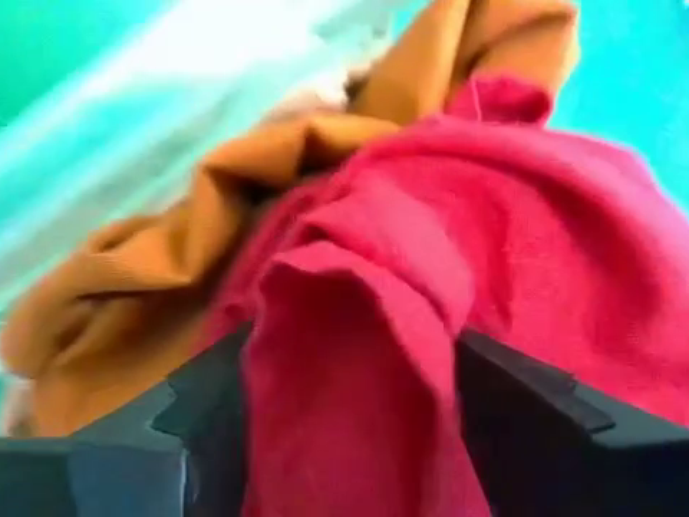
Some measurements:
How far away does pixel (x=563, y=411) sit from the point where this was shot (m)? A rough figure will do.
About 0.07 m from the camera.
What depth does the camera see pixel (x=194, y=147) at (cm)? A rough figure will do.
I'd estimate 17 cm.
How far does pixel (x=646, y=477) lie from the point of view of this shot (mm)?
53 mm, roughly.
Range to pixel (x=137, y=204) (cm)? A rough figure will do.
About 17 cm.
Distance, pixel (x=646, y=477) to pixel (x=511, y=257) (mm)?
It comes to 61 mm.
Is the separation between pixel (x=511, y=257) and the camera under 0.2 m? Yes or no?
yes
